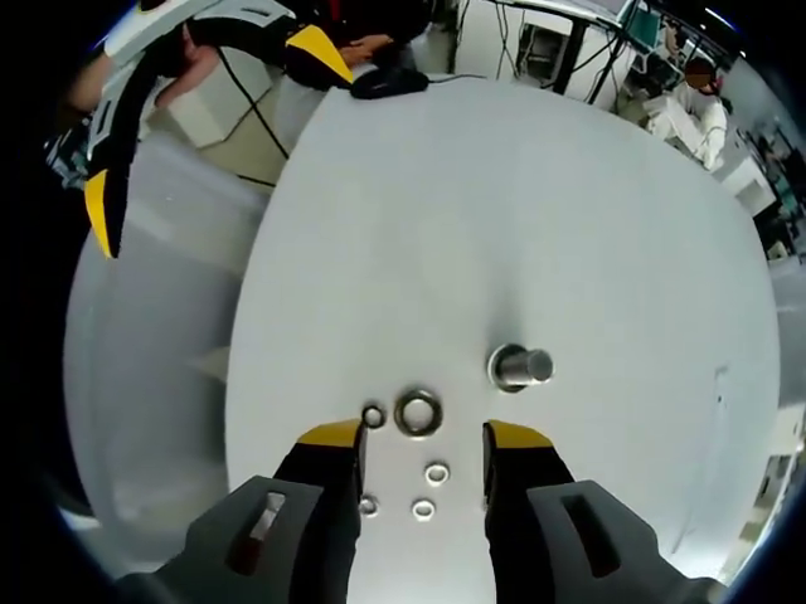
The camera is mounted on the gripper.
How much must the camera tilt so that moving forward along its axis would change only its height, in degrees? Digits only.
17
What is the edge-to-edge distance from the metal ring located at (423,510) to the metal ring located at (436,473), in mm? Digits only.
11
